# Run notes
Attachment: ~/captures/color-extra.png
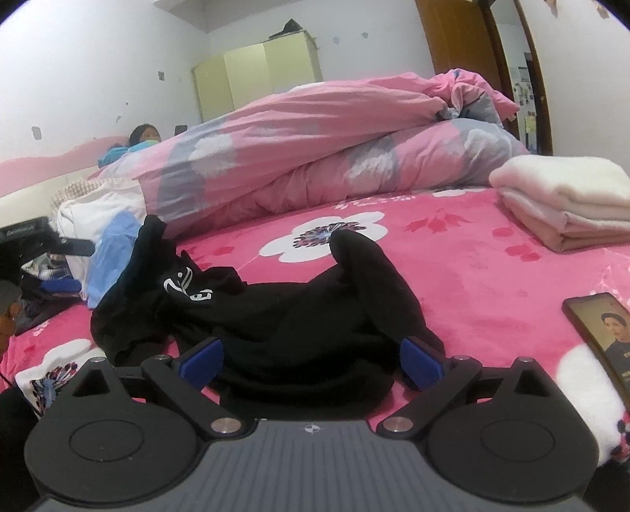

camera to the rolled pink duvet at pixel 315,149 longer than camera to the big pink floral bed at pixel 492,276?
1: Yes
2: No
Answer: 1
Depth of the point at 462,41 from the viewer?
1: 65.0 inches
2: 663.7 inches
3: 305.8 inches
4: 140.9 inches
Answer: 1
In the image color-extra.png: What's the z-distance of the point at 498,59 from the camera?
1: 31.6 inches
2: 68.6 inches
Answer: 2
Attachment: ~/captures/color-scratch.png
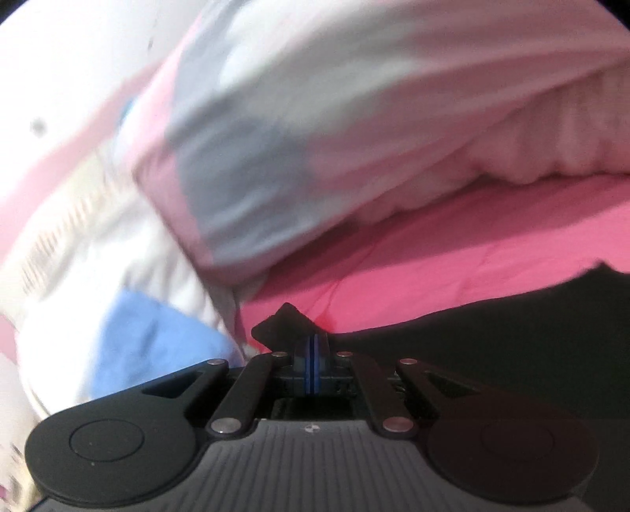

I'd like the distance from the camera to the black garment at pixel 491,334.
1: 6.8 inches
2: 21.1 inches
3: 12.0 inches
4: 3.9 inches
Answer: 1
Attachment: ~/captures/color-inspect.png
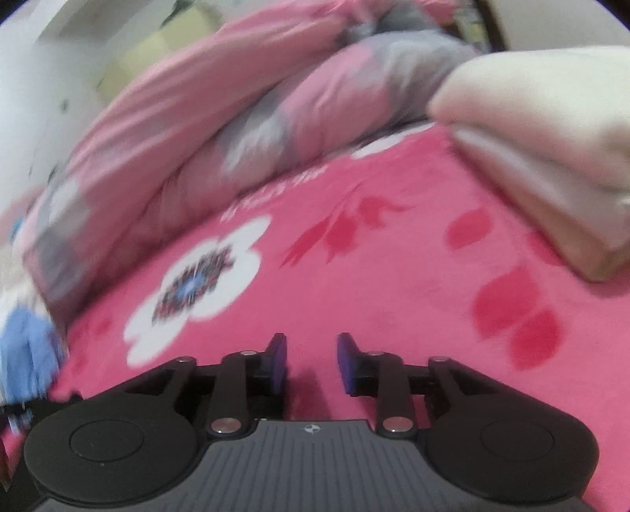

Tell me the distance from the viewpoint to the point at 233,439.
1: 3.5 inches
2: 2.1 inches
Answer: 2
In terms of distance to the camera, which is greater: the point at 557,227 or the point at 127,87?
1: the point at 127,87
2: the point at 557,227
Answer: 1
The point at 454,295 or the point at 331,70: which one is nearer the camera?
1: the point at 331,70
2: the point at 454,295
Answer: 2
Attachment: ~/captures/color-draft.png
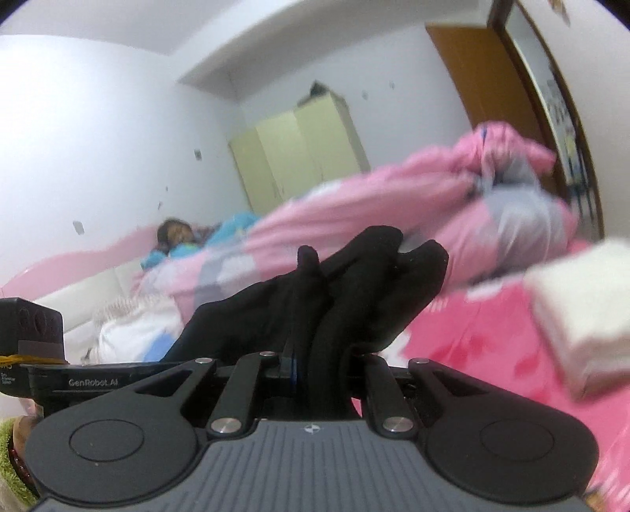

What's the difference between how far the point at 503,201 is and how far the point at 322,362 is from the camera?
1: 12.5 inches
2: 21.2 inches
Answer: 2
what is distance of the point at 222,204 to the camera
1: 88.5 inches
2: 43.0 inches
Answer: 1
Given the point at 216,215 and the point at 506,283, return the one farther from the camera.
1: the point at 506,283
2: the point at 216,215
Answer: 2
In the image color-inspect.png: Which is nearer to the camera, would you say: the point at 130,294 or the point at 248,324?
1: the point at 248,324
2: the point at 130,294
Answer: 1
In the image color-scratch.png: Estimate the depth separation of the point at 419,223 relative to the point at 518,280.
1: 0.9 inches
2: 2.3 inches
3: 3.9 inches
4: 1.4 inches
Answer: 3
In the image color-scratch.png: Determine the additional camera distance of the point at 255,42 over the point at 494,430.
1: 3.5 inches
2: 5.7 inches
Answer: 1
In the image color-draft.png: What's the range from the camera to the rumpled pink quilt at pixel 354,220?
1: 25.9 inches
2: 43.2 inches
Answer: 1
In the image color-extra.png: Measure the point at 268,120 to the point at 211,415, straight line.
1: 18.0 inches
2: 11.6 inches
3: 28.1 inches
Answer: 3
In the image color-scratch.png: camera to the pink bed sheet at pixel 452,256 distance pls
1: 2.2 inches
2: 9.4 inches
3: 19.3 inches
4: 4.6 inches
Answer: 2
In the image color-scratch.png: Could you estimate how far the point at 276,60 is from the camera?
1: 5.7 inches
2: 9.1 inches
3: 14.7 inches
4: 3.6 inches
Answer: 1
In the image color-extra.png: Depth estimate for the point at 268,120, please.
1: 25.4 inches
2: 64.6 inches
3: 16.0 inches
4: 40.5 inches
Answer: 1
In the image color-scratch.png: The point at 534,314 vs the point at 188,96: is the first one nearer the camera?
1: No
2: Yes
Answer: 2
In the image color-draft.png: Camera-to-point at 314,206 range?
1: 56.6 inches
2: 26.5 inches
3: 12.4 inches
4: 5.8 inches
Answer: 2
